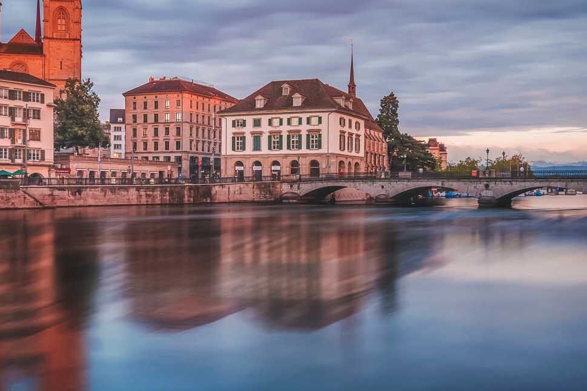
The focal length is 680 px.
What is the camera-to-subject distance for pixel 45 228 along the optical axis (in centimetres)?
3606

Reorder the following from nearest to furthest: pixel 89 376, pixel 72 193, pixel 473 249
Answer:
1. pixel 89 376
2. pixel 473 249
3. pixel 72 193

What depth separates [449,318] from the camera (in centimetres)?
1326

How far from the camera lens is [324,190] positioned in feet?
252

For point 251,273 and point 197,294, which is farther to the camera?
point 251,273

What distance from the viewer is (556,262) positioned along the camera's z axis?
23199 millimetres

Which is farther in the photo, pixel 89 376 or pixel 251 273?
pixel 251 273

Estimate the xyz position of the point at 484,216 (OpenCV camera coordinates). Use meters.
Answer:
(14.54, 1.65, 53.36)

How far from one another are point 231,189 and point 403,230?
130 ft

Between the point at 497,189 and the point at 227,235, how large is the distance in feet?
146

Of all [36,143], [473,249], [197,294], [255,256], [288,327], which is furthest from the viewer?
[36,143]

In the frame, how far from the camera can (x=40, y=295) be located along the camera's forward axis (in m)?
15.1

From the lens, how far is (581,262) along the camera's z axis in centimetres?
2341

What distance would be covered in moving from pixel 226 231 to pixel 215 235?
8.34ft

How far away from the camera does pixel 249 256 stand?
23.5 meters

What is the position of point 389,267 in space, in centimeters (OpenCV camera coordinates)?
(295, 222, 2128)

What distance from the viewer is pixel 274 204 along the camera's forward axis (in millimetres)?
72995

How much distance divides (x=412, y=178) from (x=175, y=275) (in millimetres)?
57040

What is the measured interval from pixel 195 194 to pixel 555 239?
4482cm

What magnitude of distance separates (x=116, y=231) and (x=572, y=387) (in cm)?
2849

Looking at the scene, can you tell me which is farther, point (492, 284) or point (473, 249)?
point (473, 249)

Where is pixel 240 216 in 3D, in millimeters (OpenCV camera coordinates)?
(-3731, 1520, 47704)

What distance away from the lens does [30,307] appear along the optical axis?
532 inches
